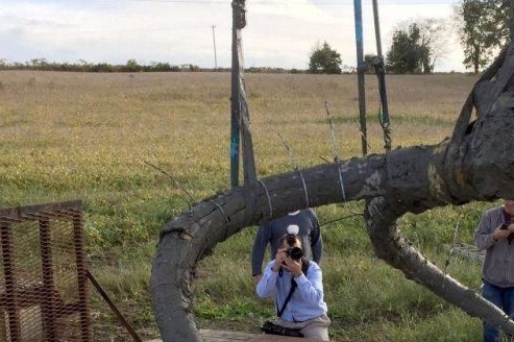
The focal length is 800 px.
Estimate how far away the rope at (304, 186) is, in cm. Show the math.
Edges: (299, 169), (307, 208)
Actual size ~ 19.4 cm
Size in the image = sqrt((307 - 299)**2 + (208 - 169)**2) = 40 px
Distance = focal length * actual size / size in the image = 800 * 19.4 / 40 = 388.0 cm
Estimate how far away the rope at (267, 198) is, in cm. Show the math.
Edges: (261, 179), (269, 218)
Actual size ~ 19.9 cm
Size in the image = sqrt((269 - 261)**2 + (218 - 179)**2) = 40 px
Distance = focal length * actual size / size in the image = 800 * 19.9 / 40 = 398.0 cm
